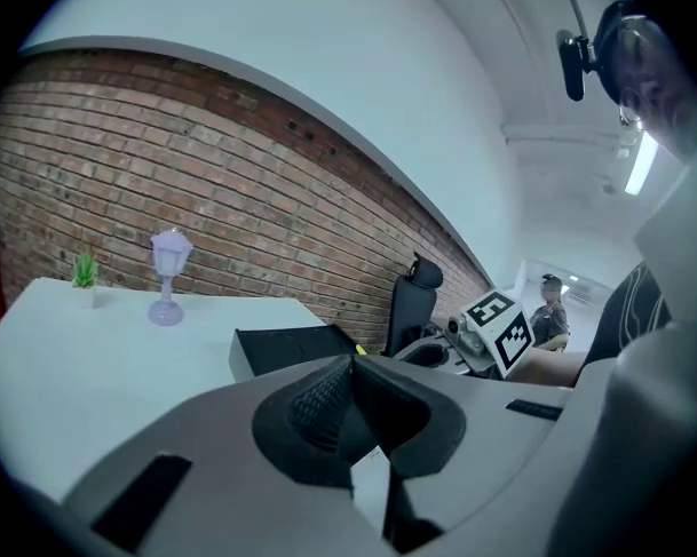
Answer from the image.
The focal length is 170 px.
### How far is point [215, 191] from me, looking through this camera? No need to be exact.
0.46 meters

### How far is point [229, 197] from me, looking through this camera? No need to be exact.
0.49 meters

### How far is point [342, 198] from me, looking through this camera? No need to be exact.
0.70 meters

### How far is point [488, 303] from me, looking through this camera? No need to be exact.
0.19 meters

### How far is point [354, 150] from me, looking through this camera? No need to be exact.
0.64 meters

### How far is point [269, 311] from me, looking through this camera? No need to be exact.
0.49 meters

